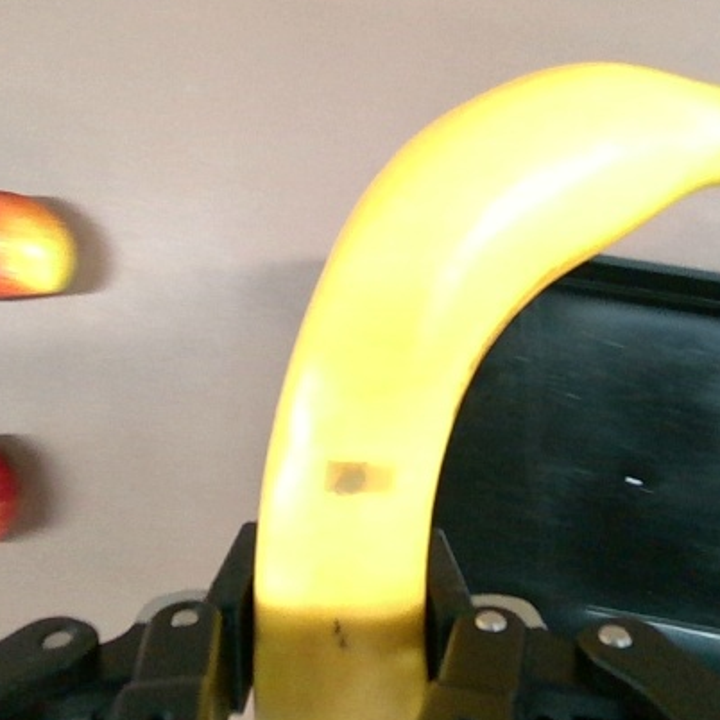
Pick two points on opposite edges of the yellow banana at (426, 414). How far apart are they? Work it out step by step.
Actual size ≈ 12.7 cm
Endpoints: (256, 636), (684, 79)
Apparent size = √((684 - 256)² + (636 - 79)²) = 702 px
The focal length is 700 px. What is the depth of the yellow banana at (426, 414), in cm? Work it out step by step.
Depth = focal length · actual size / apparent size = 700 · 12.7 / 702 = 12.7 cm
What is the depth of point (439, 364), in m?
0.121
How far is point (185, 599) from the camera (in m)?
0.125
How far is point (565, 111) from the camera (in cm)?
12.1
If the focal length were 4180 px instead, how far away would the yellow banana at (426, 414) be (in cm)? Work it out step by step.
Depth = focal length · actual size / apparent size = 4180 · 12.7 / 702 = 75.6 cm
